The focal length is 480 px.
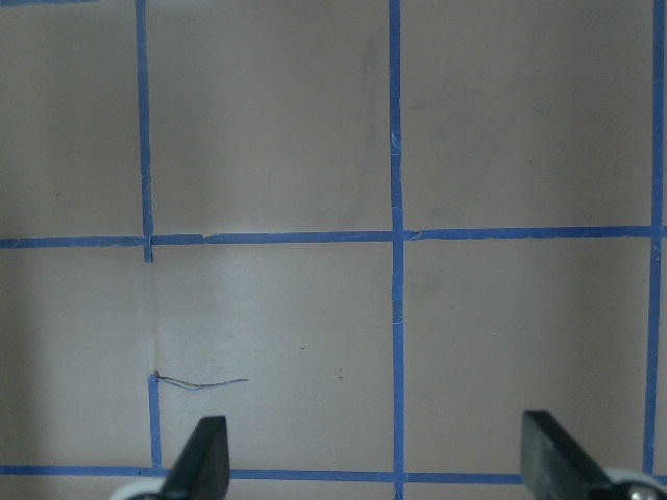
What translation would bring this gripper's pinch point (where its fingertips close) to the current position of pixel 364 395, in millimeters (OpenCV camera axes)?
(16, 86, 318)

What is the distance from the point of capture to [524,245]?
1.499 ft

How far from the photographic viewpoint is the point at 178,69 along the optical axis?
467mm

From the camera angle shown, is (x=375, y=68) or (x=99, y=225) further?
(x=99, y=225)

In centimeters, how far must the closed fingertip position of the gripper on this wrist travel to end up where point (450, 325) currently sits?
32.3

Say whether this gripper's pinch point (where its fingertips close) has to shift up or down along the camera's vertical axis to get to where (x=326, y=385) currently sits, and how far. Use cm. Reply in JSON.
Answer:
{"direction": "down", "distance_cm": 7.7}

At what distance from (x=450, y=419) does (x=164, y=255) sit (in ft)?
1.06

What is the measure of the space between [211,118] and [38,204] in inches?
7.78

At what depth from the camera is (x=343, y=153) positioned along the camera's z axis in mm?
462

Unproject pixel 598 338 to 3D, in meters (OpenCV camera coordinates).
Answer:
(0.249, 0.083, 0.458)

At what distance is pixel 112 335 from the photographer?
491 millimetres

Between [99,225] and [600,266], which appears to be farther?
[99,225]

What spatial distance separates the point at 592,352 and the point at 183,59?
480mm

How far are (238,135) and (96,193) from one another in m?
0.15

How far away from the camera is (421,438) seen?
47.7cm

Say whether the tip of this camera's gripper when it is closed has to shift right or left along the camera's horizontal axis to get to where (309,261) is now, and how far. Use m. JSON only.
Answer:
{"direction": "left", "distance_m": 0.038}

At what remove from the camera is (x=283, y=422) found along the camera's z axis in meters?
0.48

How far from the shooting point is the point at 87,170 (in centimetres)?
48.0

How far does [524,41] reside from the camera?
0.44 meters

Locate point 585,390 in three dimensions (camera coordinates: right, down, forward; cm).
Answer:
(23.9, 13.4, 46.3)

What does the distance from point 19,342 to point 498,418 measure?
49.0 cm

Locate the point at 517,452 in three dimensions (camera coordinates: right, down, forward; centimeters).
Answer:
(17.7, 19.8, 47.2)

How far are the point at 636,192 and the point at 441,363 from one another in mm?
241

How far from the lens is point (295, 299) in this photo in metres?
0.48

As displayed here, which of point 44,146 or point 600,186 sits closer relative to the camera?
point 600,186
